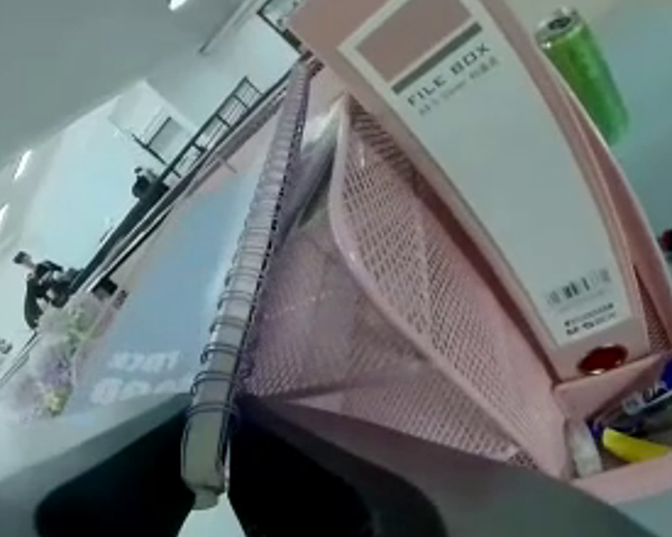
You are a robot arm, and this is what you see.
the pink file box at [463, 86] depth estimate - 11 centimeters.
